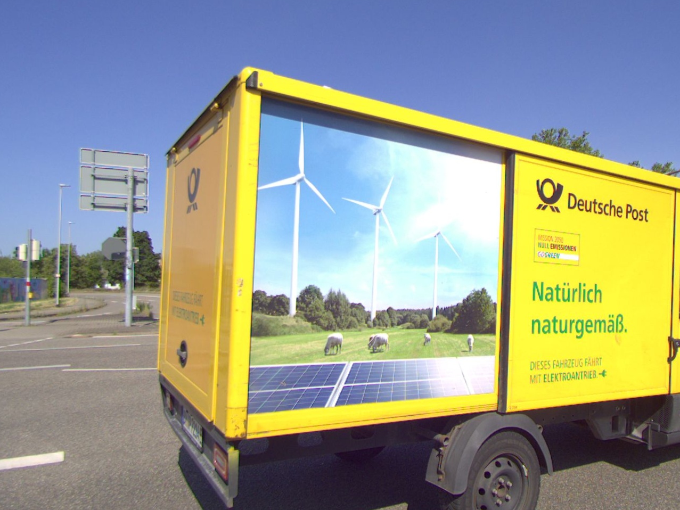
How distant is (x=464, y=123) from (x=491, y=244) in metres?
0.63

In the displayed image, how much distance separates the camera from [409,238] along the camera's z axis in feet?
8.50

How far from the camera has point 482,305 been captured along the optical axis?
9.02 ft

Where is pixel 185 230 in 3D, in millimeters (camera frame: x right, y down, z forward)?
(-611, -94, 2127)

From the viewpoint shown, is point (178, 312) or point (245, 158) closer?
point (178, 312)

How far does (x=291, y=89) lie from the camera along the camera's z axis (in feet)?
7.39

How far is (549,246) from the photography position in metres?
3.01

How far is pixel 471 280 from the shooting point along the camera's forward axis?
274 centimetres

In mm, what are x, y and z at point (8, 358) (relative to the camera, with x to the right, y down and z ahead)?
(-5726, 1724, 9454)

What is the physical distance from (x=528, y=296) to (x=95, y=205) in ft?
7.25

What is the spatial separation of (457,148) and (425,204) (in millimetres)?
348

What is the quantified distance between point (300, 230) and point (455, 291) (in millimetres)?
894

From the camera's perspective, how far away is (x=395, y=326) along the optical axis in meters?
2.54

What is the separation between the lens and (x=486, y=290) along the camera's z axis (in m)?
2.76

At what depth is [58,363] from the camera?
28.3ft

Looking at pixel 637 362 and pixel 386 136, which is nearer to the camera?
pixel 386 136

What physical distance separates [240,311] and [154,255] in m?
0.40

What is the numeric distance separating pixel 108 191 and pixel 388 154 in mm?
1248

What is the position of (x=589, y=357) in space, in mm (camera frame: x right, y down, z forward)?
(1553, 611, 3153)

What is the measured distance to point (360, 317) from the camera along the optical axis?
2.44m

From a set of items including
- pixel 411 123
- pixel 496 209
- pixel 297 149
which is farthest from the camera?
pixel 496 209

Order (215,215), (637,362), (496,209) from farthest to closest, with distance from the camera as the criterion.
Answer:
(637,362) → (496,209) → (215,215)

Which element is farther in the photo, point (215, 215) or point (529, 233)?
point (529, 233)
